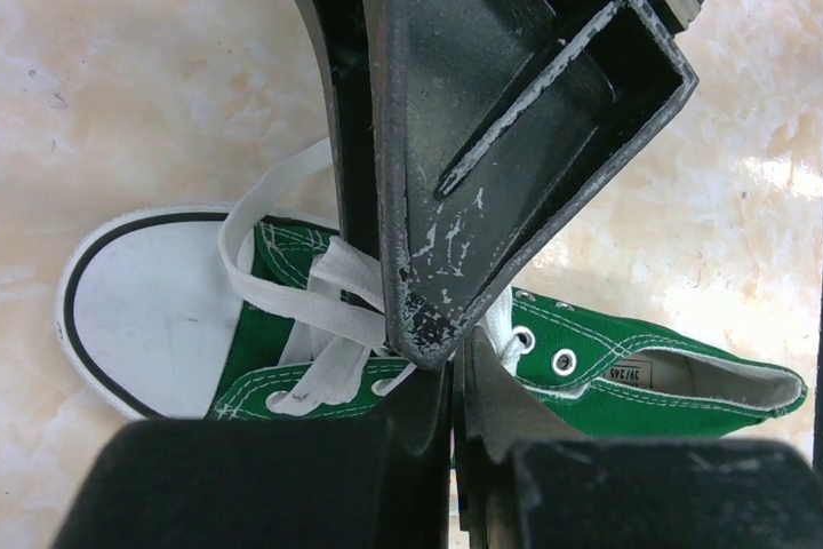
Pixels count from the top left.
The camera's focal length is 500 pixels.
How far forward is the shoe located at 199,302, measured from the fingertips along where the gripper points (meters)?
roughly 0.011 m
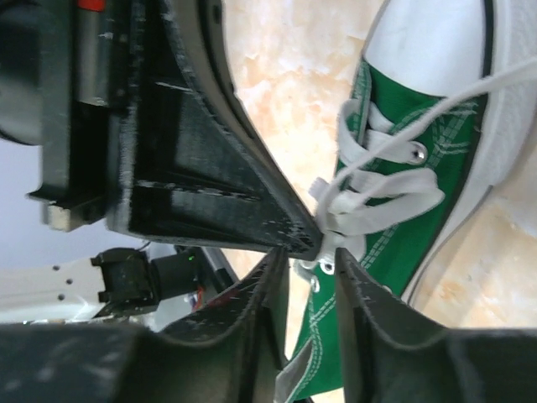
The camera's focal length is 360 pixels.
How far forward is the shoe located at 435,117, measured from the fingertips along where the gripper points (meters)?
roughly 0.036 m
